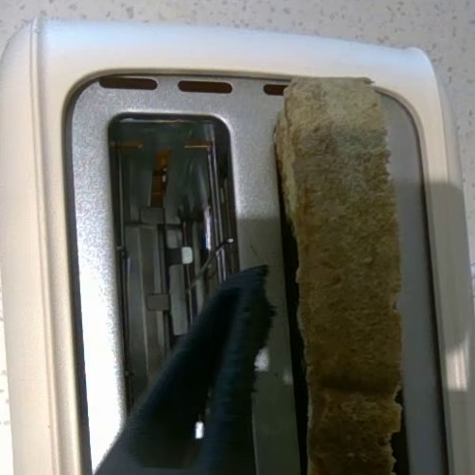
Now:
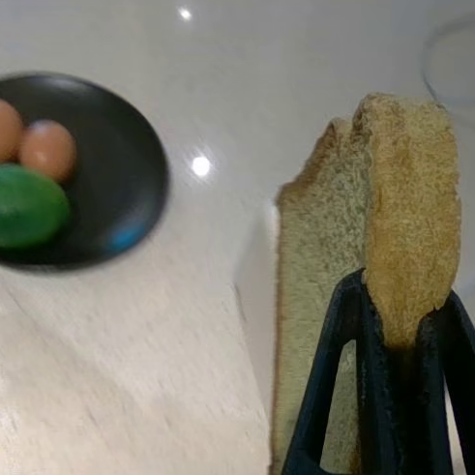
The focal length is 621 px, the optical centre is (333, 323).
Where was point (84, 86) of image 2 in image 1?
out of view
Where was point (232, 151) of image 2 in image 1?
out of view
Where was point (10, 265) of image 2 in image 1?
out of view
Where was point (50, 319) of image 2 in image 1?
out of view
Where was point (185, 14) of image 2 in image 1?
out of view
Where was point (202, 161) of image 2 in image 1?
out of view
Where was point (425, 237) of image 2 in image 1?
moved
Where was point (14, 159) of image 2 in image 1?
out of view
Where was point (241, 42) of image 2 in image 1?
out of view
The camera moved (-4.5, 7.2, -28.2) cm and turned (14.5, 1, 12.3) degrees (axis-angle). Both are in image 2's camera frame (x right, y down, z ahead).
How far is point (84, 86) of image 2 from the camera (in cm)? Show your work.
In image 1: out of view, so can't triangulate
Estimated depth ≈ 59.5 cm
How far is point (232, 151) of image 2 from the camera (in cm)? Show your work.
In image 1: out of view, so can't triangulate
Estimated depth ≈ 63.9 cm
